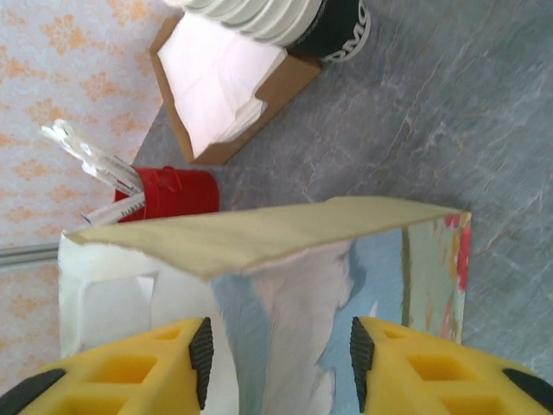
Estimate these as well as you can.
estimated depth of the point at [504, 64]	0.260 m
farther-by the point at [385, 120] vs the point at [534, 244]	0.074 m
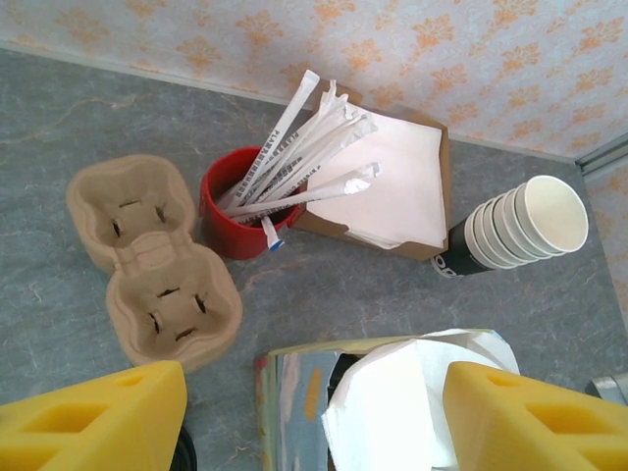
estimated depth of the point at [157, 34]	0.491 m
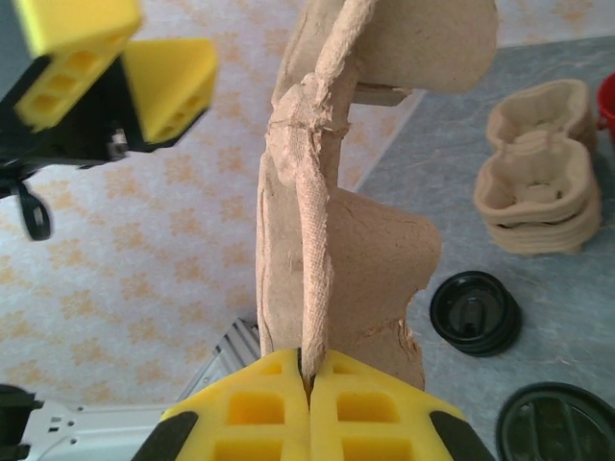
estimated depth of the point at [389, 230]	0.110 m
